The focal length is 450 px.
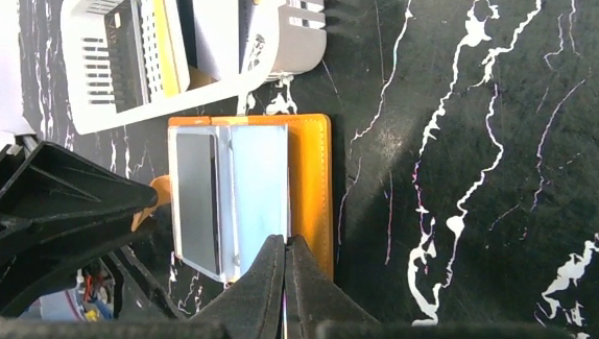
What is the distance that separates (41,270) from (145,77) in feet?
0.51

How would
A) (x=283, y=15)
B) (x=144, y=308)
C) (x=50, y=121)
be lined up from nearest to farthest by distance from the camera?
(x=283, y=15)
(x=144, y=308)
(x=50, y=121)

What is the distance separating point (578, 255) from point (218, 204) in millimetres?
186

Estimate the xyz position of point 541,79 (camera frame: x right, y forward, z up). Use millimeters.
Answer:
(76, 144, 28)

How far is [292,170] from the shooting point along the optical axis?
0.700 feet

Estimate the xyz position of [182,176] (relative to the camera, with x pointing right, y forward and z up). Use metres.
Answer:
(-0.079, 0.302, -0.005)

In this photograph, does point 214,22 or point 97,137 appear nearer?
point 214,22

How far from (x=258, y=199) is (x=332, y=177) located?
0.04 meters

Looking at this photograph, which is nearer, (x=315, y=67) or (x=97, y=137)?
(x=315, y=67)

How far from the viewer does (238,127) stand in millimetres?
246

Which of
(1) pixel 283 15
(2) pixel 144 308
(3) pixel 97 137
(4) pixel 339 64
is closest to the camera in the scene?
(1) pixel 283 15

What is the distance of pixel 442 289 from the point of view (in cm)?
17.8

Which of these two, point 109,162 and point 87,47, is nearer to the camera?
point 87,47

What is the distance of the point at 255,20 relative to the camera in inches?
8.97

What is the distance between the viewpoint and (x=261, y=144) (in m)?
0.23

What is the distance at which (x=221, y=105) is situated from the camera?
28.0 cm

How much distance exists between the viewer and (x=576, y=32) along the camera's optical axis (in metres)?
0.14

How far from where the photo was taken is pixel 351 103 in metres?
0.20

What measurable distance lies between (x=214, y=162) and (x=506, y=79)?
167 millimetres

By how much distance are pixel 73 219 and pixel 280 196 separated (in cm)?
13.8

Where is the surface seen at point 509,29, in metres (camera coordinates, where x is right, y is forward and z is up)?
(0.069, 0.150, 0.046)

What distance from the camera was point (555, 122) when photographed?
0.467 ft

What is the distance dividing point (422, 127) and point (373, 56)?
0.125 ft
